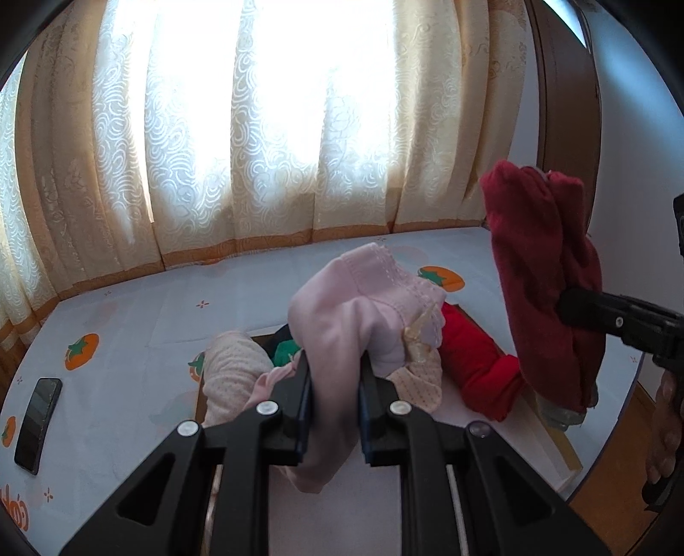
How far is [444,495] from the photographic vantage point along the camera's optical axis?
0.04m

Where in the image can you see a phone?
(39,424)

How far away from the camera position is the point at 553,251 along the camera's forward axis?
9.2 cm

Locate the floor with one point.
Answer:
(616, 466)

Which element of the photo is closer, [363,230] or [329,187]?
[329,187]

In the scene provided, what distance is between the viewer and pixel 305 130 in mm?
391

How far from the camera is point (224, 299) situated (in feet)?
1.22

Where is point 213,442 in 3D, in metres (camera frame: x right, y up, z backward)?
(-0.036, -0.045, -0.063)

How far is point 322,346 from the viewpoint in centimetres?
10.0

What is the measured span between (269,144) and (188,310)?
29.9 centimetres

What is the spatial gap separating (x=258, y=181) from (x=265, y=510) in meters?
0.46

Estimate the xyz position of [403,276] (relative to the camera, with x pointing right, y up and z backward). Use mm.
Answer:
(37, 8, -137)

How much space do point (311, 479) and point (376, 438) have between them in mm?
45

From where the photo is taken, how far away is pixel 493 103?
420 mm

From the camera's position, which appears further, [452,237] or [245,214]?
[452,237]

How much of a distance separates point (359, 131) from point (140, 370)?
512mm

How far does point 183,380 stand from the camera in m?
0.24

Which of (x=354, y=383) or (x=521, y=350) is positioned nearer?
(x=354, y=383)

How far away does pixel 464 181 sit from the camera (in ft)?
1.77
